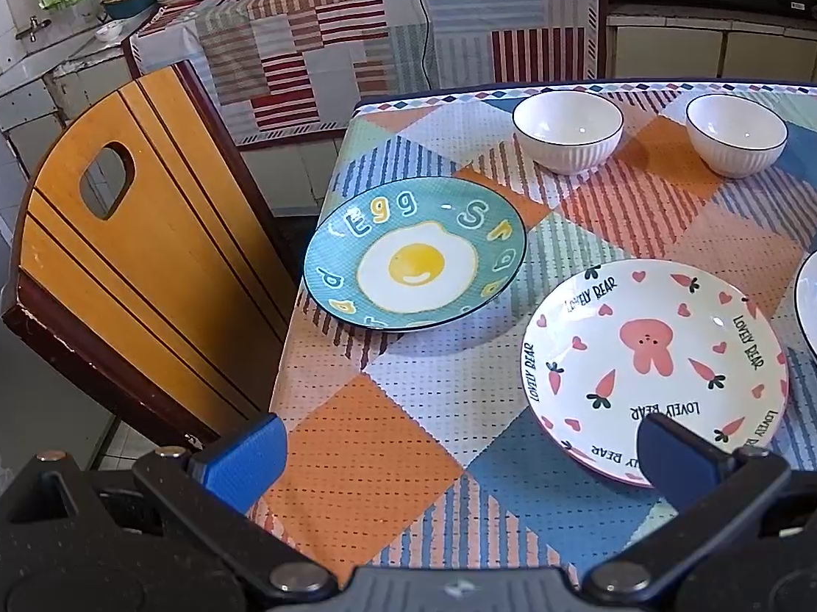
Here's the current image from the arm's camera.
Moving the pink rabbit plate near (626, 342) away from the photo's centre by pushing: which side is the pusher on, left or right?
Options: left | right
left
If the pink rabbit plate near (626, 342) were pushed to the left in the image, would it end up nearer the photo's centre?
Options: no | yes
yes
